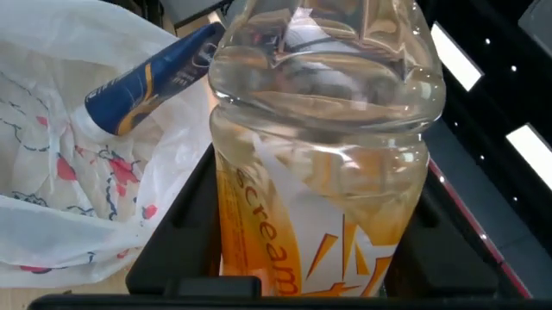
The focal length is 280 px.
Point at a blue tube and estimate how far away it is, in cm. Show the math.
Location: (122, 102)
Edges: (142, 63), (164, 100)
Span in the image = √((164 − 142)² + (100 − 63)²) = 43 px
Real span ≈ 4.6 cm
Depth = focal length × real span / span in the image = 280 × 4.6 / 43 = 30.0 cm
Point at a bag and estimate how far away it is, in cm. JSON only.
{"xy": [89, 193], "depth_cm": 27.8}
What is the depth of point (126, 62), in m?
0.354
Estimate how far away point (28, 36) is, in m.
0.268
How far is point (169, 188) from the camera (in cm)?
34.7
